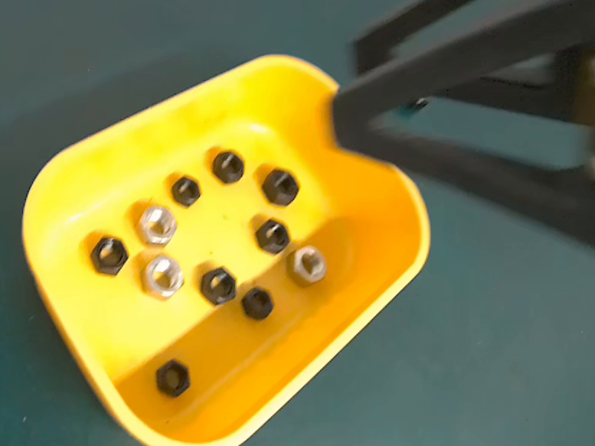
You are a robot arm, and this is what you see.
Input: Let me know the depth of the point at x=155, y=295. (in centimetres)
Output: 30.9 cm
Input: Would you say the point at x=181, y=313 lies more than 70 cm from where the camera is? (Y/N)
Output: N
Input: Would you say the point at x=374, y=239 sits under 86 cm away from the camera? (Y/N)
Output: Y
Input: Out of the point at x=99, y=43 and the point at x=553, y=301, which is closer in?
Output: the point at x=99, y=43
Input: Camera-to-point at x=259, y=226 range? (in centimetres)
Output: 37.6 cm
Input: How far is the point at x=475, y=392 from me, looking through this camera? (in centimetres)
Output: 42.2 cm
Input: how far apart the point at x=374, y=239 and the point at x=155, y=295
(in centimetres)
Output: 16.2 cm
